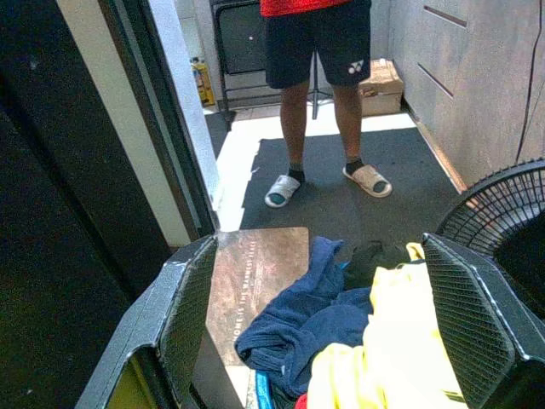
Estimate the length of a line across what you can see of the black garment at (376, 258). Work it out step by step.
Actual size ≈ 8.7 cm
Opposite edges: (345, 279), (398, 244)
Size in pixels = √((398 − 345)² + (279 − 244)²) = 64 px
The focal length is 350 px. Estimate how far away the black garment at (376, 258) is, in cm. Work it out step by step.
Distance = focal length × actual size ÷ size in pixels = 350 × 8.7 ÷ 64 = 47.6 cm
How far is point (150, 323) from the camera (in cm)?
7.2
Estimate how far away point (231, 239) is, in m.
1.240
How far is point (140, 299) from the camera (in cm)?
7.9
